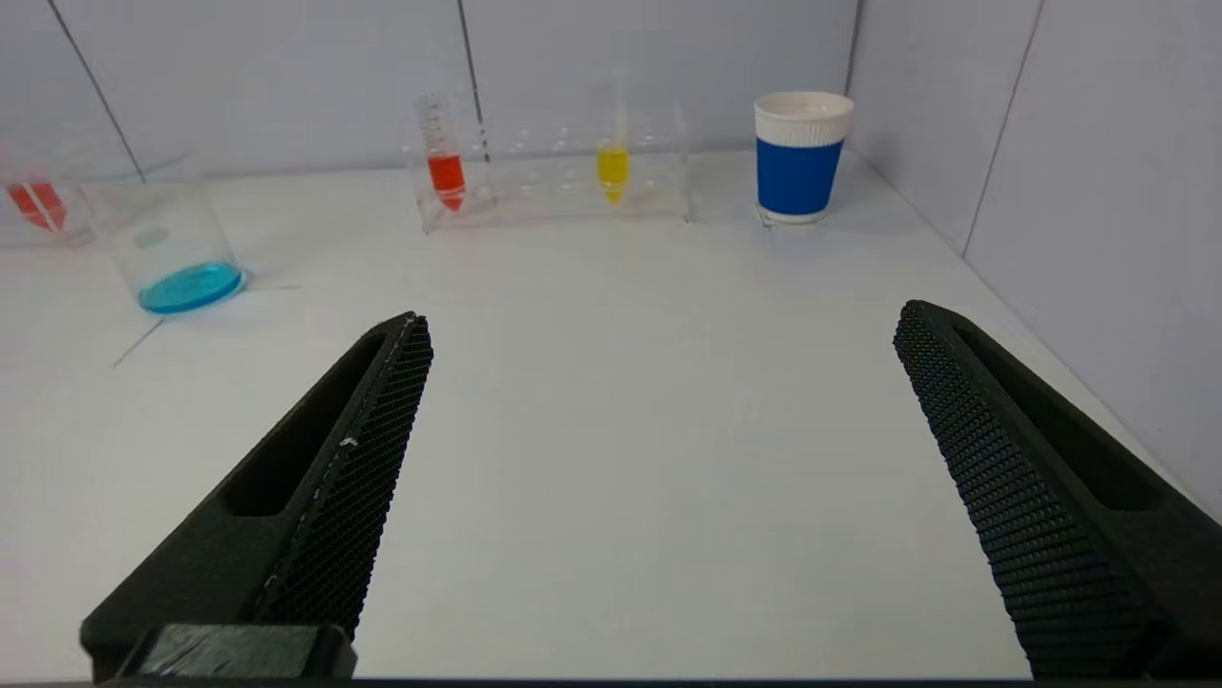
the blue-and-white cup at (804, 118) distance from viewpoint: 46.7 cm
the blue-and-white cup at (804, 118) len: 11.1 cm
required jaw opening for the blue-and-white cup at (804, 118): 6.3 cm
